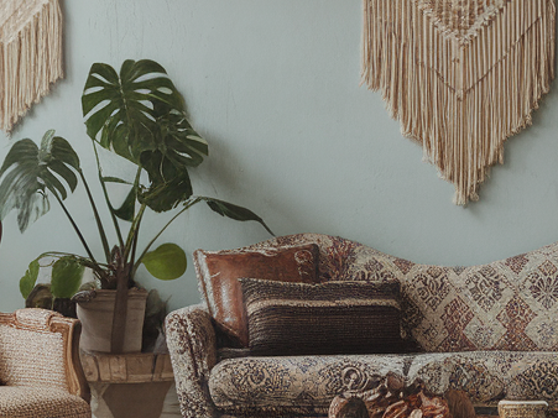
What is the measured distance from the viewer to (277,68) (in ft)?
15.6

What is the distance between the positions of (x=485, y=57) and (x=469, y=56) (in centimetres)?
6

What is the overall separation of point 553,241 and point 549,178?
0.80 feet

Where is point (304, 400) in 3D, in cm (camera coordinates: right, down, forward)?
(8, 60, 379)

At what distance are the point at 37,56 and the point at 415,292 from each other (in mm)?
1755

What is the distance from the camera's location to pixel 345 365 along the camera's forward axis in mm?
3810

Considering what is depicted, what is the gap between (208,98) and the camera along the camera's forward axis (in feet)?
15.7

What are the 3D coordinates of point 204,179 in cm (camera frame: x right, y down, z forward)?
(-29, -11, 479)

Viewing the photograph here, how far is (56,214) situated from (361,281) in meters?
1.29

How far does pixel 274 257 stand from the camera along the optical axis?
4.37 metres

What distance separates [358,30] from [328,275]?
0.96 metres

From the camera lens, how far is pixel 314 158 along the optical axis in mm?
4739

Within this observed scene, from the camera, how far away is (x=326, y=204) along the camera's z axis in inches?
187

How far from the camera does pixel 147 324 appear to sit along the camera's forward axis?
465cm

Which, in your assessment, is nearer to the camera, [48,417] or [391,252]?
[48,417]

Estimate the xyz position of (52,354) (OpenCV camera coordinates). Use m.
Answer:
(-0.69, 0.45, 3.78)

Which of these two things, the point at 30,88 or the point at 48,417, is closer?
the point at 48,417

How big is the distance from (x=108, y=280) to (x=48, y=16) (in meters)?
1.09

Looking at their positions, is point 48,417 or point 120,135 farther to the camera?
point 120,135

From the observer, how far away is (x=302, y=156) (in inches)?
187

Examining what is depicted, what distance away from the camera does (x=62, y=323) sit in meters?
3.78
